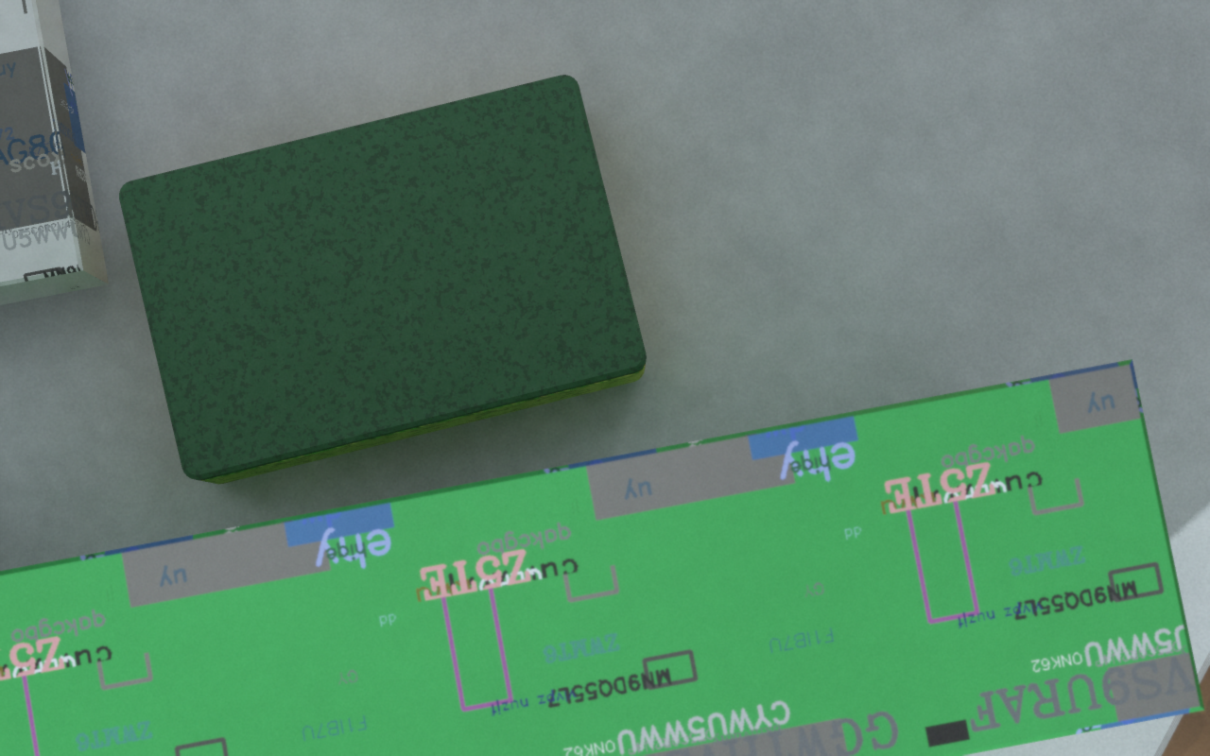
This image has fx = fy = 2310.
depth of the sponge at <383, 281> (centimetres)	50.1
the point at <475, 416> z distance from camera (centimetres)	51.3
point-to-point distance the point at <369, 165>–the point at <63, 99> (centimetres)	7.5
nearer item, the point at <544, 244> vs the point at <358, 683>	point at <358, 683>
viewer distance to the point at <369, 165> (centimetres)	50.3
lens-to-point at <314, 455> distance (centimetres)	50.9
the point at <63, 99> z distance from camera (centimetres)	52.1
